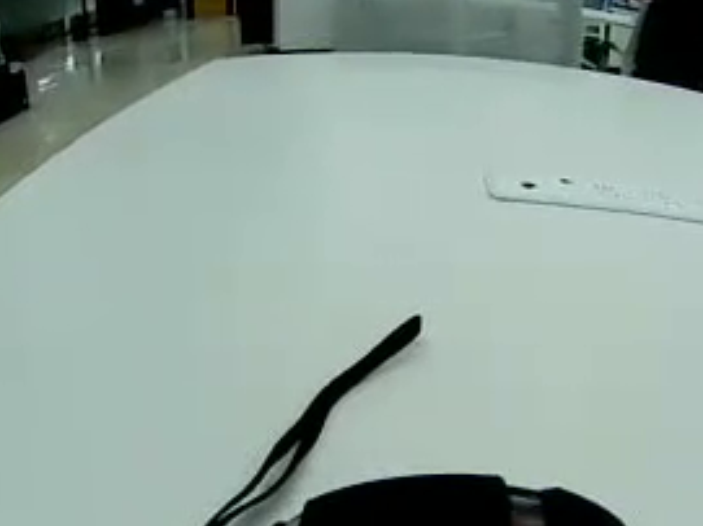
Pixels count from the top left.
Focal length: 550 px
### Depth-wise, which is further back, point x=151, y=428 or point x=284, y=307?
point x=284, y=307

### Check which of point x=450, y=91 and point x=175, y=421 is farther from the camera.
point x=450, y=91

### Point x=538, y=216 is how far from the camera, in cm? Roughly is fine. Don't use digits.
thirty-five centimetres

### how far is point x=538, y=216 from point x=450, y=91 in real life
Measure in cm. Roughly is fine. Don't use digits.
thirty-five centimetres

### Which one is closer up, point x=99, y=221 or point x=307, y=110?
point x=99, y=221

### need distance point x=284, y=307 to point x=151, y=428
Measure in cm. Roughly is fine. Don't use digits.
nine centimetres

